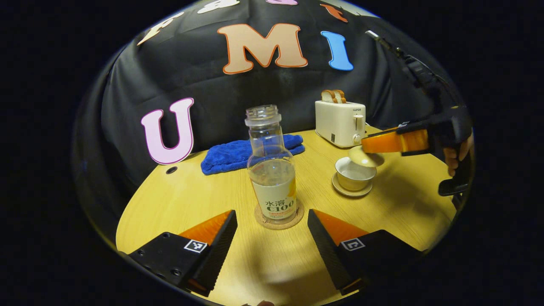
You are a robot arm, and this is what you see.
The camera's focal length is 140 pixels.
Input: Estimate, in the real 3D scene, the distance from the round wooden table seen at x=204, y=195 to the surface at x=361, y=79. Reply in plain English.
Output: Straight-line distance, the round wooden table seen at x=204, y=195 to the surface at x=361, y=79: 81.0 cm.
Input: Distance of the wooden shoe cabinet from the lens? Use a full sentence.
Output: I don't see any wooden shoe cabinet in this image.
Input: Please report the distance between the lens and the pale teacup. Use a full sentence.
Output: The pale teacup appears at a camera distance of 22.6 cm.
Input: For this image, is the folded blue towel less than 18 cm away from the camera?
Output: No.
